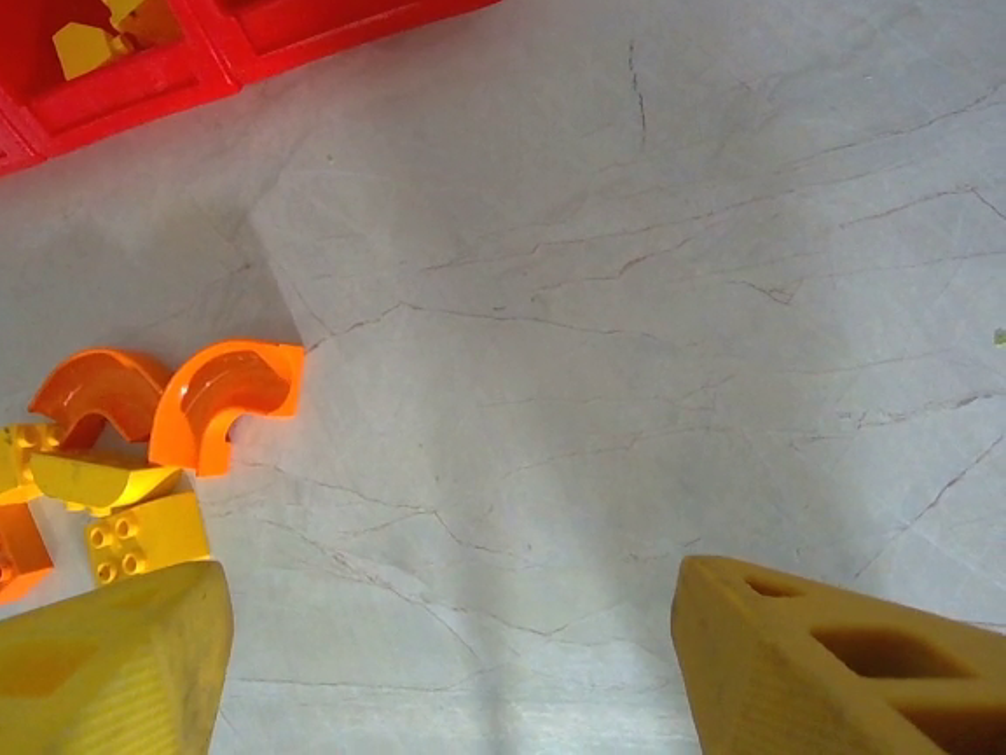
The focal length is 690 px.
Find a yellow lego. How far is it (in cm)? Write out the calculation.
Position in the image: (154, 535)
Endpoints: (87, 553), (204, 522)
Apparent span = √((204 − 87)² + (553 − 522)²) = 121 px
True span ≈ 5.6 cm
Depth = focal length × true span ÷ apparent span = 690 × 5.6 ÷ 121 = 31.9 cm
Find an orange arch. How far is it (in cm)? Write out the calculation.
Position in the image: (231, 380)
Endpoints: (215, 473), (236, 342)
Apparent span = √((236 − 215)² + (473 − 342)²) = 133 px
True span ≈ 6.0 cm
Depth = focal length × true span ÷ apparent span = 690 × 6.0 ÷ 133 = 31.1 cm
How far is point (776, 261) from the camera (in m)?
0.238
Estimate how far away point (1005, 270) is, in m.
0.213
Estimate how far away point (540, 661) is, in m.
0.255
